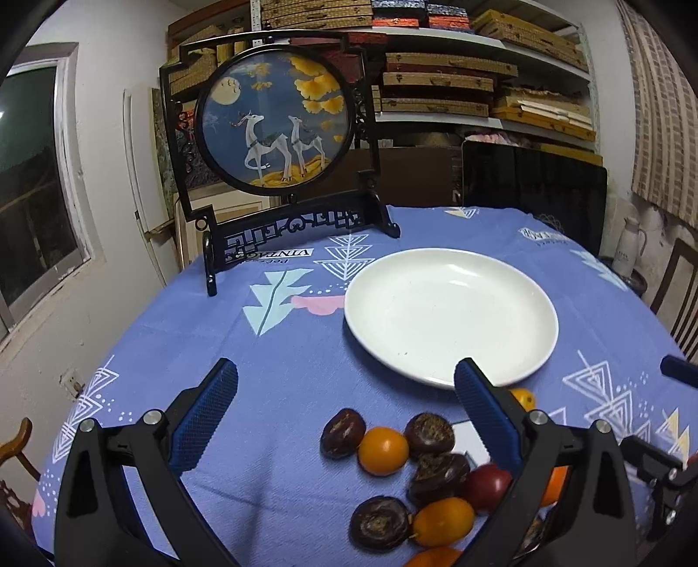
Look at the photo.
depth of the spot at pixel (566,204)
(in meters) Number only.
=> 0.977
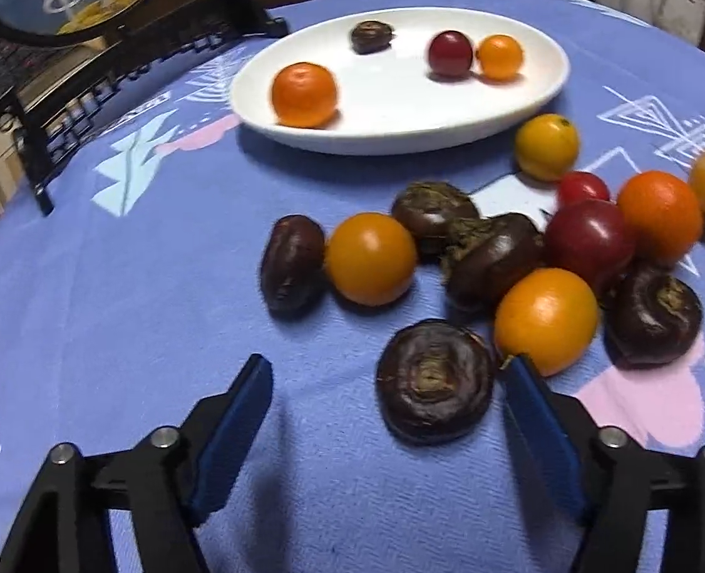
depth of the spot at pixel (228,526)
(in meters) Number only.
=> 0.117
